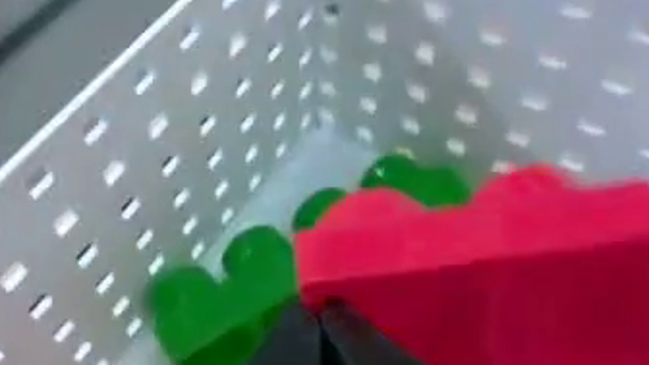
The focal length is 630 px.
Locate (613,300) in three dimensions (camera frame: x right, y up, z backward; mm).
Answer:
(49, -20, -111)

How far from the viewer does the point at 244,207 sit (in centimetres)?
26.7

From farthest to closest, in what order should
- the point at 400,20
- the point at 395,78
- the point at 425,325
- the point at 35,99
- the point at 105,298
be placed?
the point at 35,99 > the point at 395,78 > the point at 400,20 > the point at 105,298 > the point at 425,325

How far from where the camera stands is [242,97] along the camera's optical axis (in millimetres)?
223

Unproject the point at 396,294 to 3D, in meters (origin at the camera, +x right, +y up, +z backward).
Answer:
(0.012, -0.019, -0.108)

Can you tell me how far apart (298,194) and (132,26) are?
1439 millimetres

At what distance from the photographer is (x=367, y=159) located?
0.285m

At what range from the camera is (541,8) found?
192 mm

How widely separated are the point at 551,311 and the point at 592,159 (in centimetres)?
12.6

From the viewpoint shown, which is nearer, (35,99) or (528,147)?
(528,147)

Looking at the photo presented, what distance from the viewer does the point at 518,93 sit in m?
0.219

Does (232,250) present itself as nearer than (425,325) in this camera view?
No

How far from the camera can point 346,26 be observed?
242 mm

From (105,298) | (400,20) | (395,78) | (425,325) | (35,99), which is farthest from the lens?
(35,99)

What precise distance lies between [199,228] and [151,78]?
3.26 inches

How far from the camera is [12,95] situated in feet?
4.733

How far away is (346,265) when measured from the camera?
11.0 centimetres

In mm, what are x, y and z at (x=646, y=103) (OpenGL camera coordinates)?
(94, 23, -196)

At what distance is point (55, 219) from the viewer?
163mm

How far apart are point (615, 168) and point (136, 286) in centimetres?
16.9

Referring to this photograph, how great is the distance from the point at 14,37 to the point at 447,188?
1600mm
